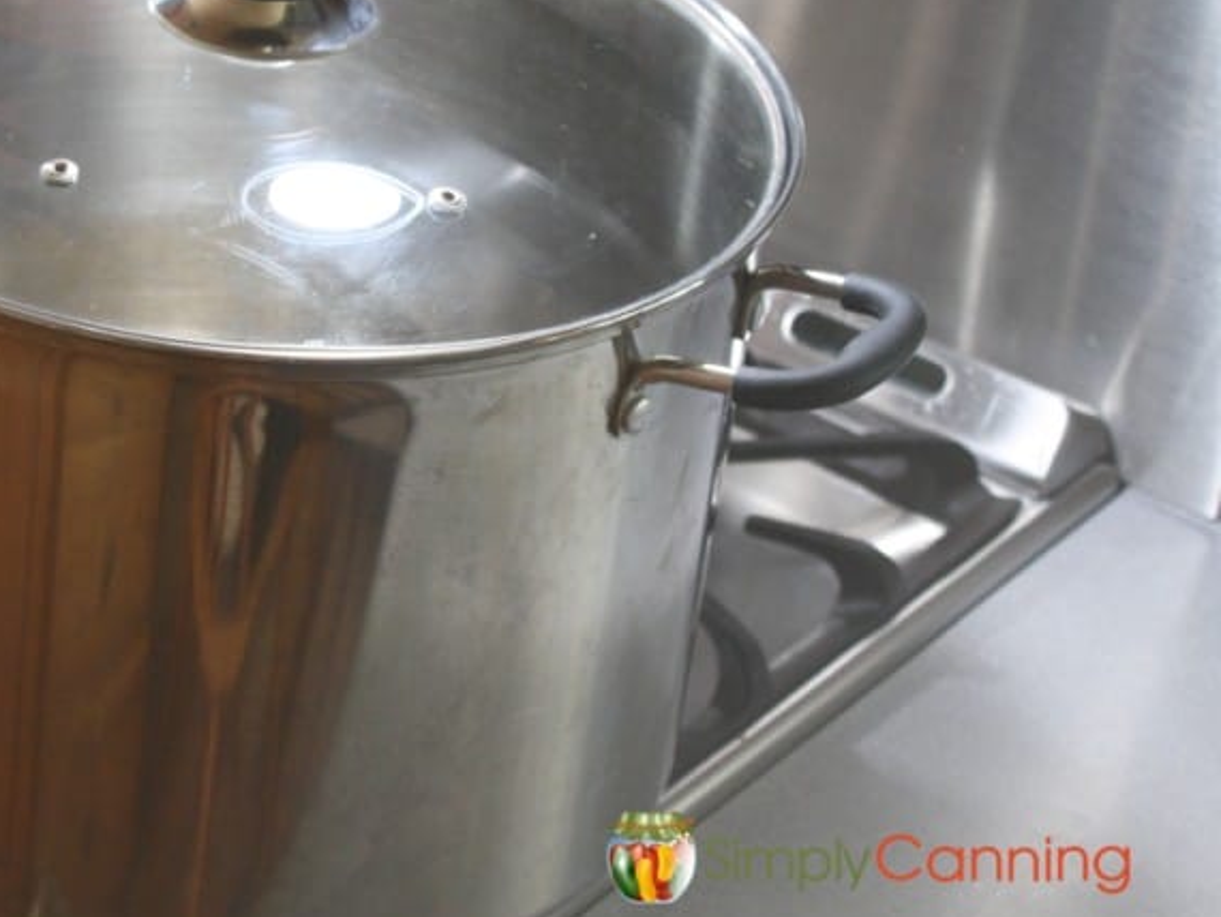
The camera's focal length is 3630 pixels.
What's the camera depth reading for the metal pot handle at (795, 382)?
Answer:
96.5 cm
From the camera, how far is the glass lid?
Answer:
110.7 cm
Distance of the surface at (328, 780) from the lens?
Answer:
99.3 cm
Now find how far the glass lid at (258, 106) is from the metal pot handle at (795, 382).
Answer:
21.5 cm
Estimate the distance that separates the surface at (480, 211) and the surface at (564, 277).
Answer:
3.7 cm
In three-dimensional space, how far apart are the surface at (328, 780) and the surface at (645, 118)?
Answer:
23.5 cm
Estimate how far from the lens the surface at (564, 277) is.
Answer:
105.3 cm
